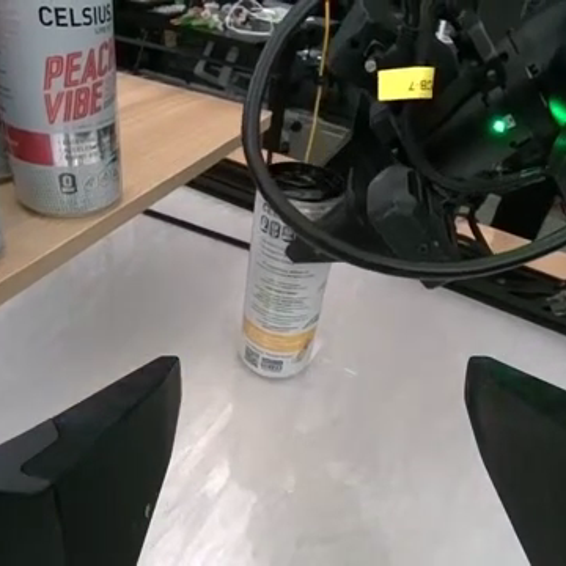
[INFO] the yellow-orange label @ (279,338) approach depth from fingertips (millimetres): 238
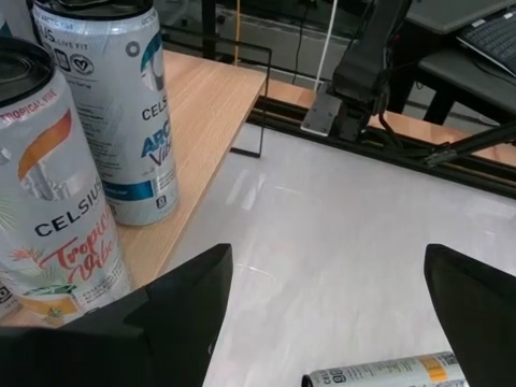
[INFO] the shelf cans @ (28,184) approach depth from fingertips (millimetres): 22
